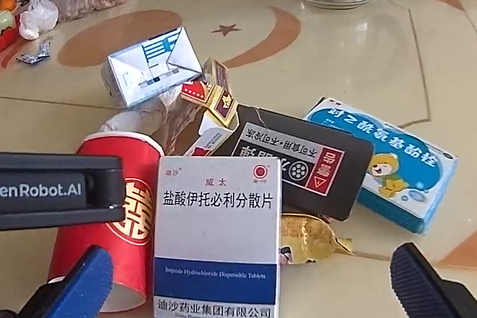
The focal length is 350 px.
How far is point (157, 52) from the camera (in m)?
0.243
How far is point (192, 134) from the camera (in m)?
0.212
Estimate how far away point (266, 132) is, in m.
0.216
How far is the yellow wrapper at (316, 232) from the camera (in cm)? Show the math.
Real size ≈ 2.3 cm
Edges: (316, 216), (316, 261)
Size in pixels = 261 - 216 = 45 px
Distance = focal length · real size / size in pixels = 350 · 2.3 / 45 = 17.9 cm
